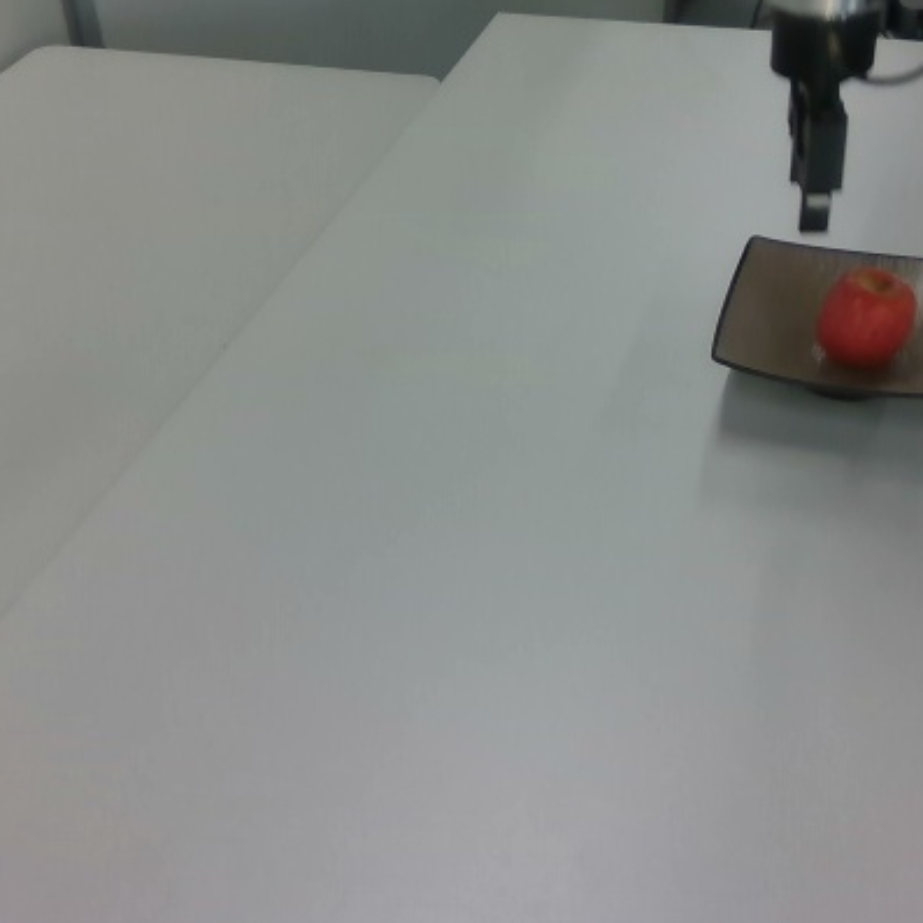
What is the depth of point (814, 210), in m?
1.07
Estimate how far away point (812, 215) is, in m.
1.07
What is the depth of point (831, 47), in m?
1.02
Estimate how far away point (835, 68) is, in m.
1.03
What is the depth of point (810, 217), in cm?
107.5
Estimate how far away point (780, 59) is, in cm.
104.7
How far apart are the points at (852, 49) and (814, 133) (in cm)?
6.6
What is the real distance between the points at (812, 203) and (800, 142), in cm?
4.6
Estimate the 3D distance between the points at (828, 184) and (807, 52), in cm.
9.7
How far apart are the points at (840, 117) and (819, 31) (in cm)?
6.3
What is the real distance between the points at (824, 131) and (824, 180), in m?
0.04
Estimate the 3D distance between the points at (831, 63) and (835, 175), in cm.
8.0
